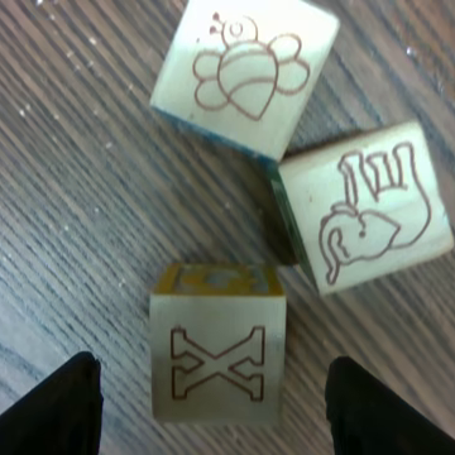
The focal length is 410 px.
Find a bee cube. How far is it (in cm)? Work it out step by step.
Location: (250, 44)
Endpoints: (177, 33), (310, 92)
Span in the image = sqrt((310 - 177)**2 + (92 - 33)**2) = 145 px
Physical span ~ 2.9 cm
Depth = focal length * physical span / span in the image = 410 * 2.9 / 145 = 8.2 cm
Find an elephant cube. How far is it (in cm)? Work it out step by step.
Location: (358, 196)
Endpoints: (341, 142), (385, 274)
Span in the image = sqrt((385 - 341)**2 + (274 - 142)**2) = 139 px
Physical span ~ 2.9 cm
Depth = focal length * physical span / span in the image = 410 * 2.9 / 139 = 8.6 cm
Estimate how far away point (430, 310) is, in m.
0.119
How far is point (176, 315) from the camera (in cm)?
9.0
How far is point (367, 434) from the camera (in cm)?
7.4
